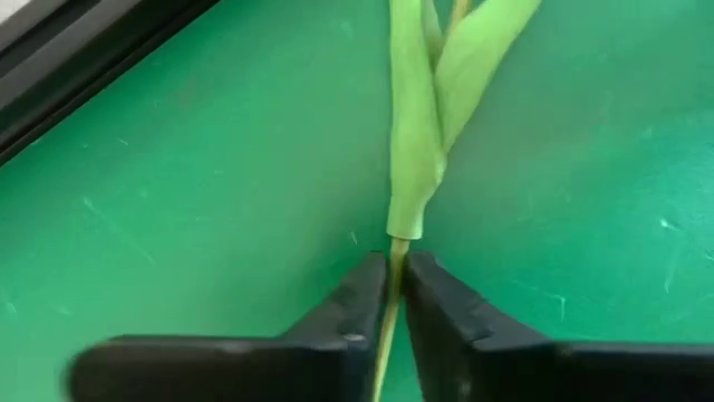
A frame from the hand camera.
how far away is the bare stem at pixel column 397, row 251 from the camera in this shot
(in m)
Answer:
0.090 m
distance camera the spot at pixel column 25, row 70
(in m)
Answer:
0.085 m
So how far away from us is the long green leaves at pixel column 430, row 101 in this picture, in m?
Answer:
0.087 m
